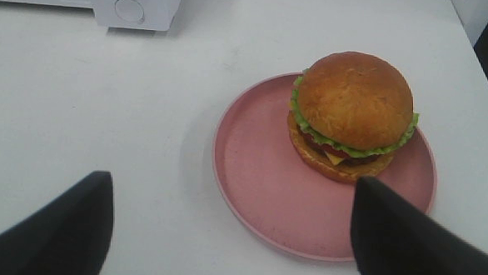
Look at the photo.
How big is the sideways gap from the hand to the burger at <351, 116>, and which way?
94 mm right.
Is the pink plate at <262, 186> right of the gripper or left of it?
Right.
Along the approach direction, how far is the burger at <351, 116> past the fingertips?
198 mm.
